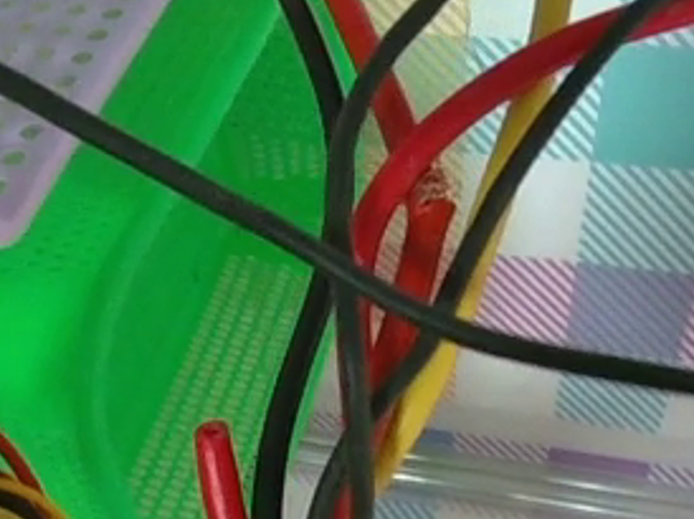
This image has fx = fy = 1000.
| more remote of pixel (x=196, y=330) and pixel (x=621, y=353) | pixel (x=621, y=353) |
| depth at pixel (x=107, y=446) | 365 mm |
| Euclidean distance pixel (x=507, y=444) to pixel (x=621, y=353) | 158 mm |
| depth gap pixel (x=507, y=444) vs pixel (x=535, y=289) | 122 mm |
